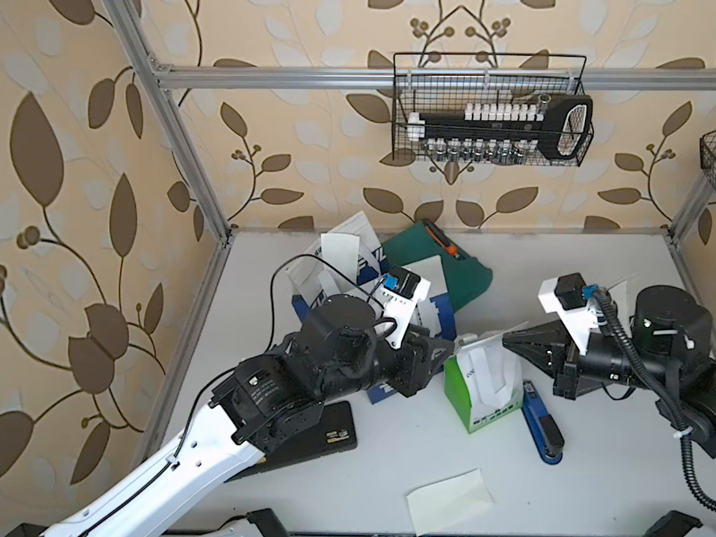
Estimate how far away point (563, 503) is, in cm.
83.1
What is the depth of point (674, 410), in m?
0.487
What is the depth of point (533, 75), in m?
0.916
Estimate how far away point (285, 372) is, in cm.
48.2
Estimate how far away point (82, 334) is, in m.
0.780
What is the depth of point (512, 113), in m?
0.834
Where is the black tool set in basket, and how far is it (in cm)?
(560, 126), 85.4 cm
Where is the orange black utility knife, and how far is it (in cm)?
(430, 226), 110.2 cm
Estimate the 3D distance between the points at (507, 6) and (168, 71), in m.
0.650
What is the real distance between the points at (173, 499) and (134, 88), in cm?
81.9
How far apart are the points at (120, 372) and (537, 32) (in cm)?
98.4
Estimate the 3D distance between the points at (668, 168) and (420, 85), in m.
0.622
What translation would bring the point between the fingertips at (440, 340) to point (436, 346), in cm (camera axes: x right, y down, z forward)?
-0.8, -0.2, -6.7
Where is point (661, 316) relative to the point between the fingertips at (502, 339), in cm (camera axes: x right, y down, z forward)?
13.5, -4.2, -14.6
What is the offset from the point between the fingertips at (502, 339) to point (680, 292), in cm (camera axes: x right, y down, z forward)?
16.6, -6.5, -12.4
